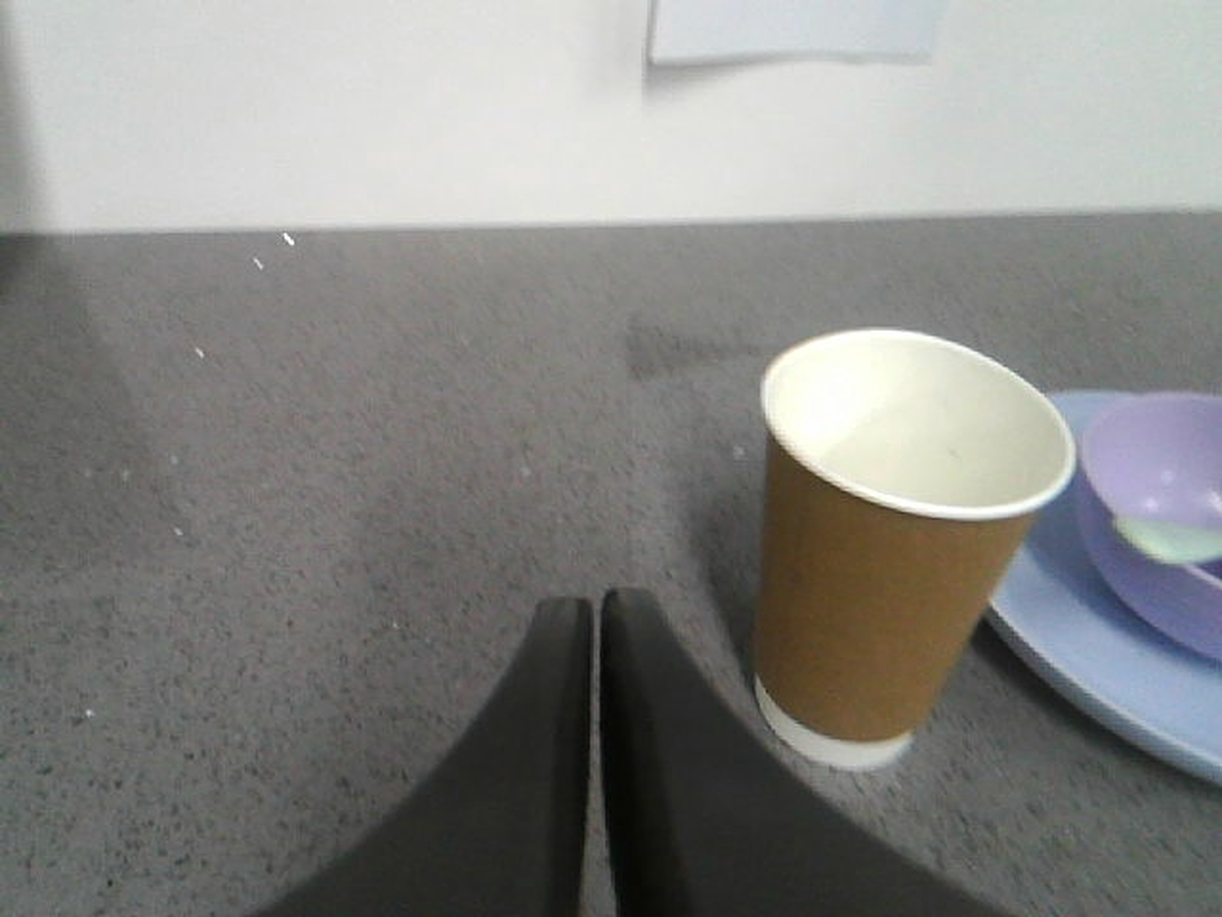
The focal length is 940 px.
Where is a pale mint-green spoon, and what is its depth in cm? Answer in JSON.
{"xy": [1169, 543], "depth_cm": 31.2}
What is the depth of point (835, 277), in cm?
62.4
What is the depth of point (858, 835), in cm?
6.8
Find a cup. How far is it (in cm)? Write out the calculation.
Location: (919, 457)
Edge pixels: (756, 695), (964, 347)
Size in the image = sqrt((964 - 756)^2 + (695 - 347)^2) = 405 px
Real size ≈ 14.1 cm
Depth = focal length * real size / size in the image = 940 * 14.1 / 405 = 32.7 cm
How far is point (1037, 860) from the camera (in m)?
0.30
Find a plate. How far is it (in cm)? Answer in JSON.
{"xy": [1156, 692], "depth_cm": 35.0}
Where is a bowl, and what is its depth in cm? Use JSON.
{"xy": [1152, 447], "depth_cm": 41.7}
